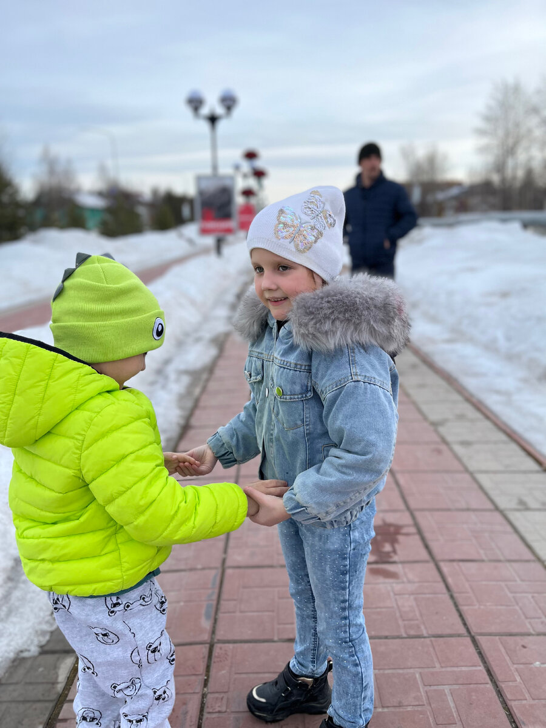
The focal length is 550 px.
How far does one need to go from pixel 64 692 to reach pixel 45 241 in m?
29.9

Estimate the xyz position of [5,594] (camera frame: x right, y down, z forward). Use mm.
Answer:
(-1216, 1046, 2504)

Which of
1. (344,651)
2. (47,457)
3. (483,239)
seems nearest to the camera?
(47,457)

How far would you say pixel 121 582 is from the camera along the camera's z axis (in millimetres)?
1429

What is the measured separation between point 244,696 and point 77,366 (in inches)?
58.3

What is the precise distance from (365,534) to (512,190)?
50.0 m

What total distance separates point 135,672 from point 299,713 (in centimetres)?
78

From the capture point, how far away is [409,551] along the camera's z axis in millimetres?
2883

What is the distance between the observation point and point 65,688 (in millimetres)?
2125

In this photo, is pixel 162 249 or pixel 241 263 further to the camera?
pixel 162 249

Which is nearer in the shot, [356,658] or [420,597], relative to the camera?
[356,658]

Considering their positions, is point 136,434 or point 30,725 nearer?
point 136,434

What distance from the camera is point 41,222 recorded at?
120 ft

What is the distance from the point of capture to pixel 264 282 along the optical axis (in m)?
1.55

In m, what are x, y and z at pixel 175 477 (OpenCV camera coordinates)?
(-0.63, 0.73, 3.58)

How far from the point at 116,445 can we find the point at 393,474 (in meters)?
2.73

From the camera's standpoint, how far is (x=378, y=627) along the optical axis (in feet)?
7.82

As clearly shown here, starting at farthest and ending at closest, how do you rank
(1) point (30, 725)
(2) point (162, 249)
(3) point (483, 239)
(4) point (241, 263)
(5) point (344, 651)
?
(2) point (162, 249) > (4) point (241, 263) > (3) point (483, 239) > (1) point (30, 725) > (5) point (344, 651)

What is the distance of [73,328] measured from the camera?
137cm

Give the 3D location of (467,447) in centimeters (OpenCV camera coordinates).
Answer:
(143, 61, 406)

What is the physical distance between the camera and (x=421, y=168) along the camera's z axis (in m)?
70.5

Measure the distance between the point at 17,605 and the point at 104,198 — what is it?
75.1m

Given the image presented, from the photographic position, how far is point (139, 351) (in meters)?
1.44
